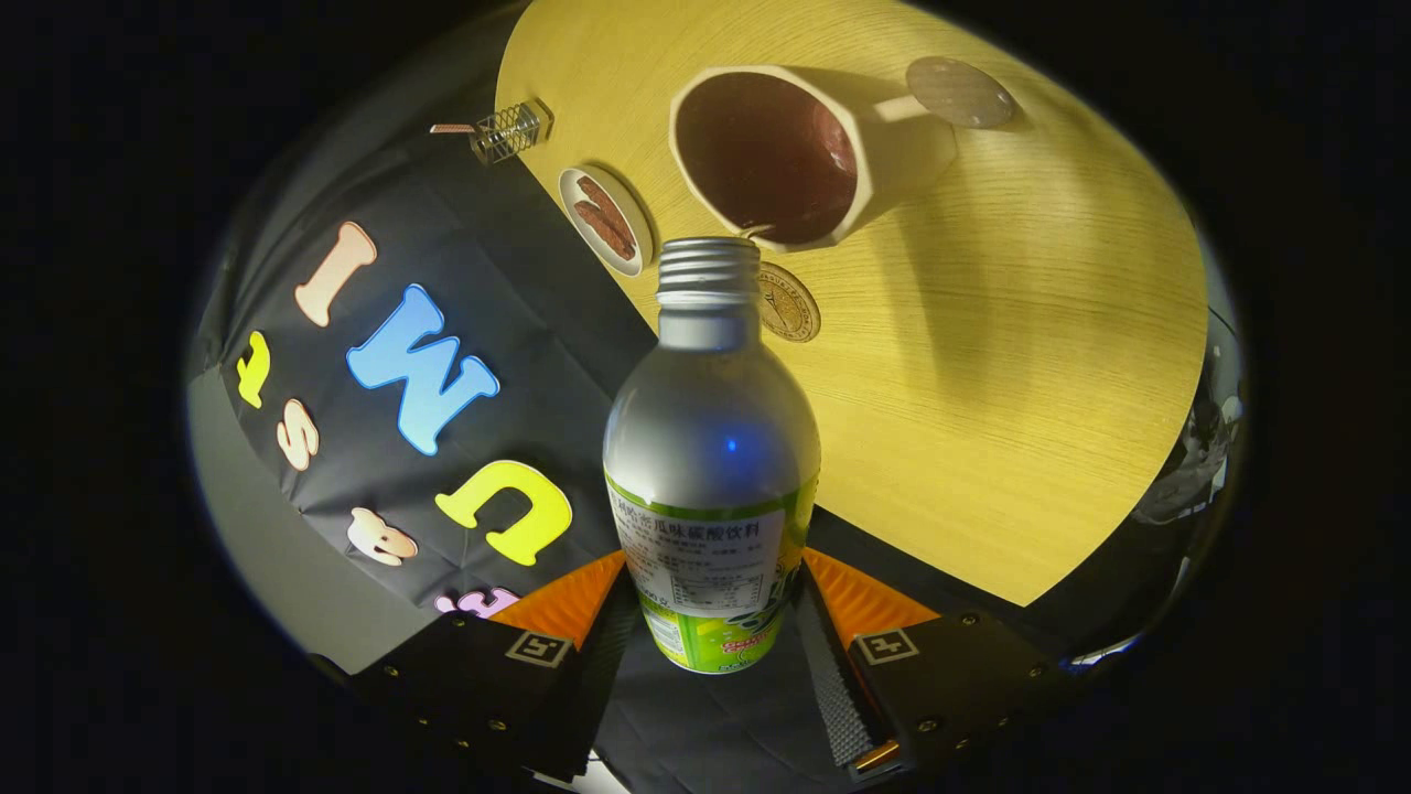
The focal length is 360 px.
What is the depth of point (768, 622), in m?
0.116
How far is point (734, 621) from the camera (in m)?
0.104
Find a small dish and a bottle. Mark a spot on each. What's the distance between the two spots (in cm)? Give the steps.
Small dish: pixel (604, 218), depth ~ 40.1 cm
Bottle: pixel (711, 463), depth ~ 8.0 cm
Difference in the image plane ~ 34.2 cm
Depth difference = 40.1 - 8.0 = 32.1 cm
Straight-line distance = sqrt(difference in the image plane**2 + depth difference**2) = sqrt(34.2**2 + 32.1**2) = 46.9 cm
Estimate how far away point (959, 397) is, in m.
0.257
